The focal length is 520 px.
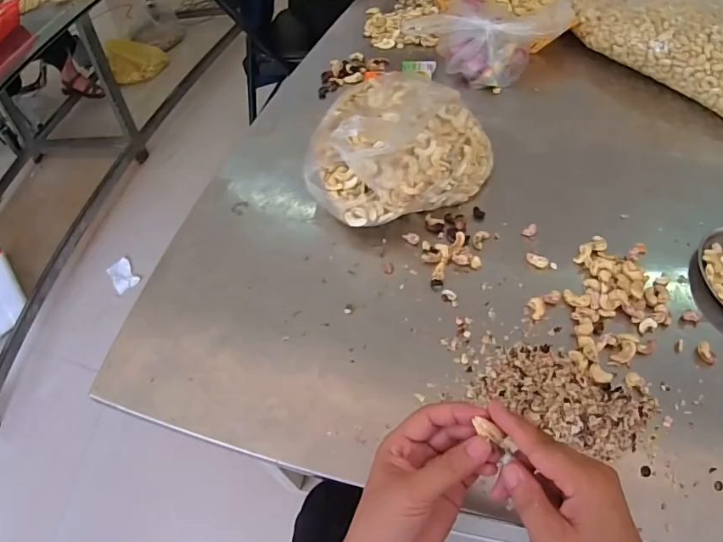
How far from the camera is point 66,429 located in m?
1.124

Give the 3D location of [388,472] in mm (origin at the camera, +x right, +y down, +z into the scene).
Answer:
(17, 136, 337)

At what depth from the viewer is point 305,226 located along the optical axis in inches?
23.20

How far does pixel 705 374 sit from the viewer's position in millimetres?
430

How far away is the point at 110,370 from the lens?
0.499m

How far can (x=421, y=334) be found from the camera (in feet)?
1.599

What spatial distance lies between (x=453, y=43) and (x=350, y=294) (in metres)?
0.458

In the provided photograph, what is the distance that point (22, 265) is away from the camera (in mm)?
1486

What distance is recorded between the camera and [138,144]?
165.9cm

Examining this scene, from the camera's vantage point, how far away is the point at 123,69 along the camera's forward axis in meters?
2.127

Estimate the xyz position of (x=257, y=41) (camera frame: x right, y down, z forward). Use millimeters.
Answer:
(-290, -634, 1319)

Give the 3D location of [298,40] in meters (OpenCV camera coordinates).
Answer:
(-0.193, -0.679, 1.420)

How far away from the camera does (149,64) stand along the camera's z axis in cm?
197.3
